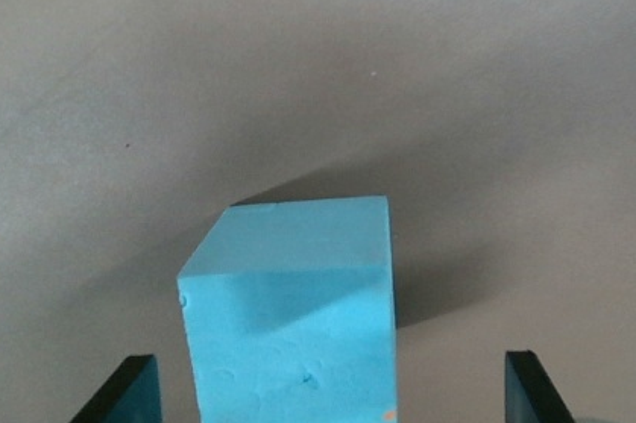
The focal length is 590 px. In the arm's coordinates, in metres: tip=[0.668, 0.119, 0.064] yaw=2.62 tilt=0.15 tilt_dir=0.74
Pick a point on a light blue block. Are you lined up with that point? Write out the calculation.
Light blue block: at (287, 319)
Spot straight below the gripper: (336, 343)
Gap right in the image ≈ -0.014 m
Gap up in the image ≈ 0.008 m
Image right, in the arm's axes = (cos(yaw), sin(yaw)) = (cos(2.62), sin(2.62)) = (-0.867, 0.498)
Image up, in the arm's axes = (-sin(yaw), cos(yaw)) = (-0.498, -0.867)
Move = gap right × image right + gap up × image up = -0.014 × (-0.867, 0.498) + 0.008 × (-0.498, -0.867) = (0.008, -0.014) m
Target = tip + move = (0.668, 0.119) + (0.008, -0.014) = (0.676, 0.105) m
Distance to move = √(0.008² + (-0.014)²) = 0.016 m
Lined up (within 0.02 m)? 0.016 < 0.02, so yes
